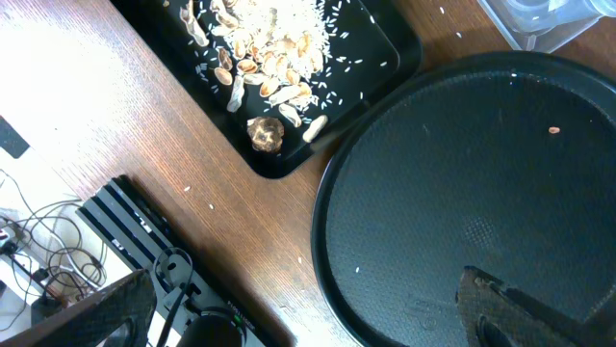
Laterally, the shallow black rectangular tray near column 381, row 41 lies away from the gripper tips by 71 mm right.
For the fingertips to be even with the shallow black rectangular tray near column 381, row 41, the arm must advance 258 mm.
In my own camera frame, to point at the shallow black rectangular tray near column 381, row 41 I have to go up.
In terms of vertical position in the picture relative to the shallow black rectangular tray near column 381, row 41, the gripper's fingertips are further down.
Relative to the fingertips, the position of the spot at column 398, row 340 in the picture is lower.
